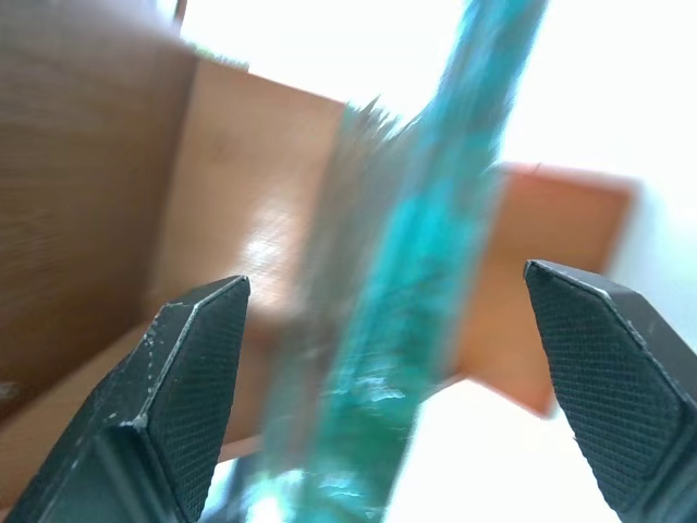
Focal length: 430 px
**How far away from the viewer does the point at (631,384) sit? [inches] Digits only.**
2.7

**Looking at this photo, what's the depth of the point at (609,286)? [inches] Digits only.**
3.3

**Checking: how far is the point at (563,306) from my camera right now? [inches] Digits only.**
3.5

